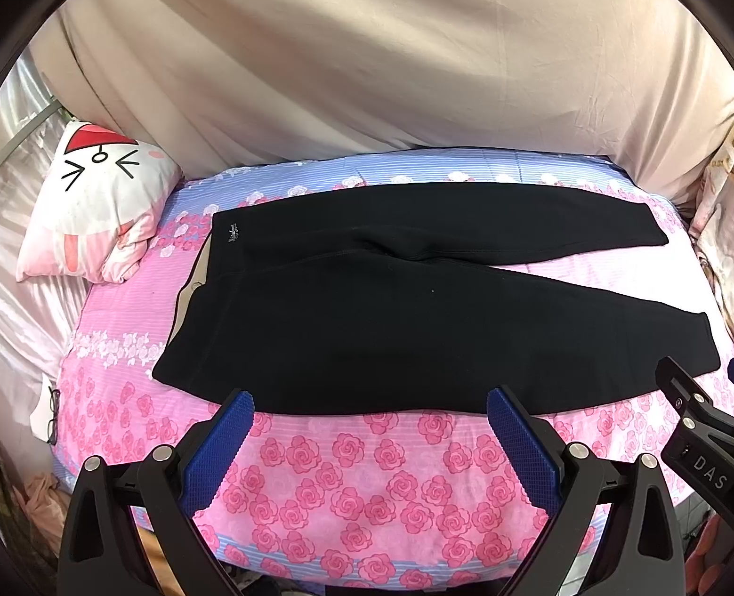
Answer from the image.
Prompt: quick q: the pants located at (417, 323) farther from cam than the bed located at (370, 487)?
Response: Yes.

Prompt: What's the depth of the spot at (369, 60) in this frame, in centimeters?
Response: 30.0 cm.

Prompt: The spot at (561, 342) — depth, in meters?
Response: 0.288 m.

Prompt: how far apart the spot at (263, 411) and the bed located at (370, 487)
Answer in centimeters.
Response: 14.0 cm.

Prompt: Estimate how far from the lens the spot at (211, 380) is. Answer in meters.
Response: 0.310 m.

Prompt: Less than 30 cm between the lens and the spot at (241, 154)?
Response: No.

